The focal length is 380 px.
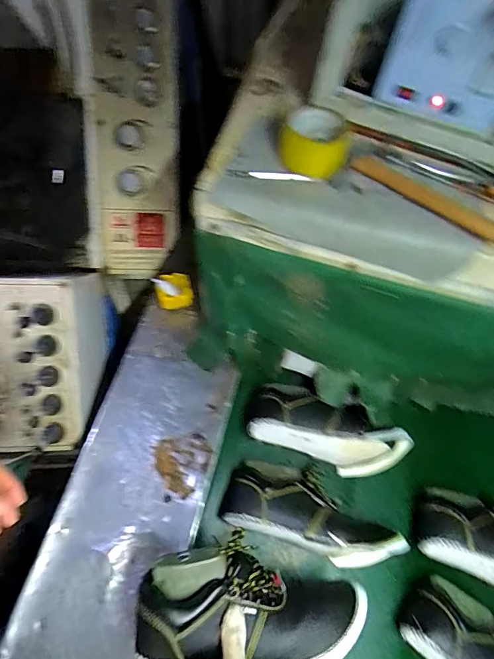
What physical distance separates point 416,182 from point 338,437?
0.427 metres

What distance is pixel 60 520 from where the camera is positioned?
62.2cm

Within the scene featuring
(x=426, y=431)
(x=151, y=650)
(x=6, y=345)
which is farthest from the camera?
(x=426, y=431)

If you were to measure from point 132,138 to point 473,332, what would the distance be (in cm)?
79.1

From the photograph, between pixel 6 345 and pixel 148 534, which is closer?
pixel 148 534

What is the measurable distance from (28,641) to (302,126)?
0.826 m

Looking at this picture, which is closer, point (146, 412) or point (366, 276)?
point (366, 276)

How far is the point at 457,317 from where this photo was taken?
22.86 inches

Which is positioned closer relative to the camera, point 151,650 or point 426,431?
point 151,650

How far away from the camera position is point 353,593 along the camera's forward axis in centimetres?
52.6

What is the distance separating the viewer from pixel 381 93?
558 millimetres

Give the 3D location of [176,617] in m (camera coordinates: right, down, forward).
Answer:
(-0.086, 0.352, 0.471)

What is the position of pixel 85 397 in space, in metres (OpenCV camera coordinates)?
(-0.327, 0.137, 0.778)

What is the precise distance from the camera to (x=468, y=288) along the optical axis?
0.537 meters

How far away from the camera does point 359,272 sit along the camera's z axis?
562mm

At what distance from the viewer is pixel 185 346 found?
0.775 meters

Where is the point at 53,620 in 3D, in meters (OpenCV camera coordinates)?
(-0.282, 0.426, 0.563)

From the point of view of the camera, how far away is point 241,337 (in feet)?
2.405

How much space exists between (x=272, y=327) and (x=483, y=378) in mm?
394

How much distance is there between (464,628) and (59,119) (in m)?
1.117

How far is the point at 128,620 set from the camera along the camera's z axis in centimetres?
56.4

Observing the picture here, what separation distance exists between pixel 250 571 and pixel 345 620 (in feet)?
0.443

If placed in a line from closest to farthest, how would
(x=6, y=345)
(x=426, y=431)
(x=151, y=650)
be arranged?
(x=151, y=650), (x=6, y=345), (x=426, y=431)
